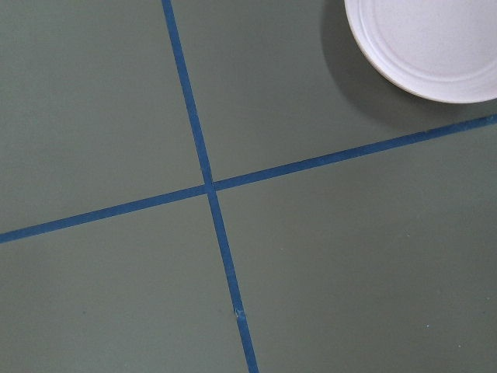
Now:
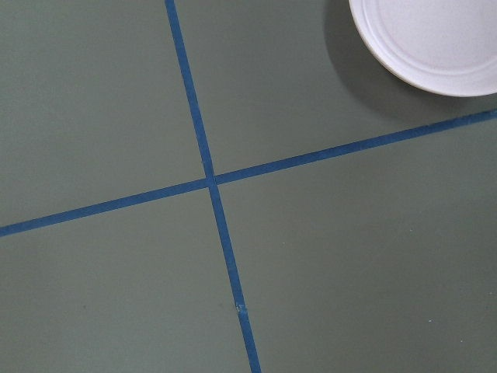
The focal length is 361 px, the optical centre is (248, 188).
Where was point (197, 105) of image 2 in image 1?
[196, 112]
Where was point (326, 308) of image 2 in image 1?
[324, 313]
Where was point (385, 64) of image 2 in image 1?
[382, 71]
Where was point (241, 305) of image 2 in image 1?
[240, 310]
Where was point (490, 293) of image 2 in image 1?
[488, 298]
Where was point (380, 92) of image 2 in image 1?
[378, 98]
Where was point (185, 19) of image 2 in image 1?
[183, 27]
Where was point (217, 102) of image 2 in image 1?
[215, 109]
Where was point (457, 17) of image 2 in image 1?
[454, 24]
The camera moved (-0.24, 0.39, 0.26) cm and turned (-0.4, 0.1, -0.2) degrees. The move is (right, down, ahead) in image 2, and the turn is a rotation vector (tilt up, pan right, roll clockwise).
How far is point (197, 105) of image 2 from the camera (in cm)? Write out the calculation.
In image 1: (196, 112)
Lens distortion: small
Without the rotation = (196, 112) rotated by (0.4, -0.1, 0.2) degrees = (196, 109)
Shift in y = 109 - 105 = 4 px, too small to triangulate
Depth: about 38.6 cm
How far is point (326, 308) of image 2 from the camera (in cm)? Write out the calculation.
In image 1: (324, 313)
Lens distortion: small
Without the rotation = (324, 313) rotated by (0.4, -0.1, 0.2) degrees = (323, 310)
Shift in x = 323 - 326 = -3 px, too small to triangulate
Depth: about 37.7 cm
